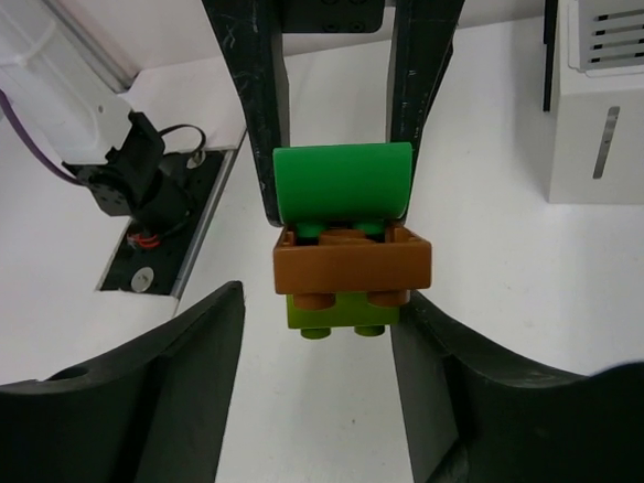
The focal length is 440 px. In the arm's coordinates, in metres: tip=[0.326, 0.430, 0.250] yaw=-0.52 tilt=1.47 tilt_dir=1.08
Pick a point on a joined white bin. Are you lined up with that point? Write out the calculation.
Joined white bin: at (618, 81)
Spot straight below the gripper: (414, 415)
Gap right in the picture ≈ 0.162 m
Gap up in the picture ≈ 0.153 m
Picture right, in the arm's axes = (cos(yaw), sin(yaw)) = (cos(-0.52), sin(-0.52)) = (0.868, -0.497)
Picture up, in the arm's axes = (-sin(yaw), cos(yaw)) = (0.497, 0.868)
Move = gap right × picture right + gap up × picture up = 0.162 × (0.868, -0.497) + 0.153 × (0.497, 0.868) = (0.217, 0.052) m
New position = tip + move = (0.326, 0.430) + (0.217, 0.052) = (0.543, 0.482) m
Length of the move = √(0.217² + 0.052²) = 0.223 m
Lined up (within 0.02 m)? 0.223 ≥ 0.02, so no
